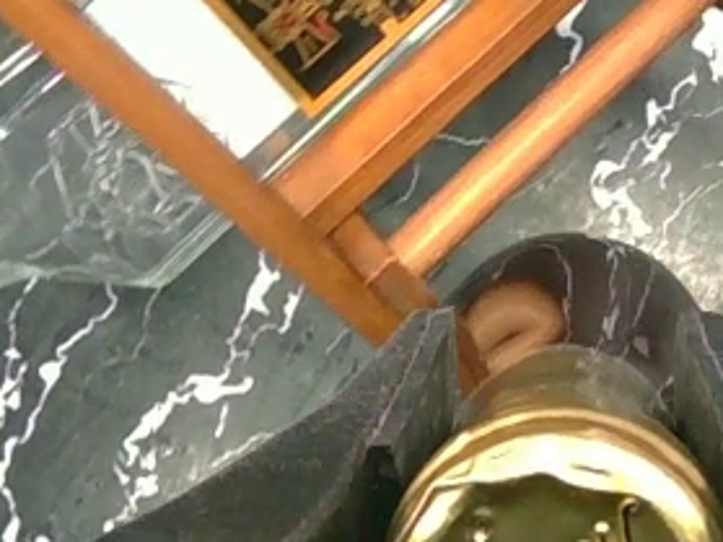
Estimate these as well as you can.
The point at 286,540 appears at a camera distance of 7.7 cm.
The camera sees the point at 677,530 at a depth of 9.2 cm.
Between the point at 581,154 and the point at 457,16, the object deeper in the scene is the point at 581,154.
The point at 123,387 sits 43.0 cm from the camera.
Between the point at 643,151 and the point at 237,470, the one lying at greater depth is the point at 643,151.
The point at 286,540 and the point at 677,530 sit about 3.5 cm from each other.
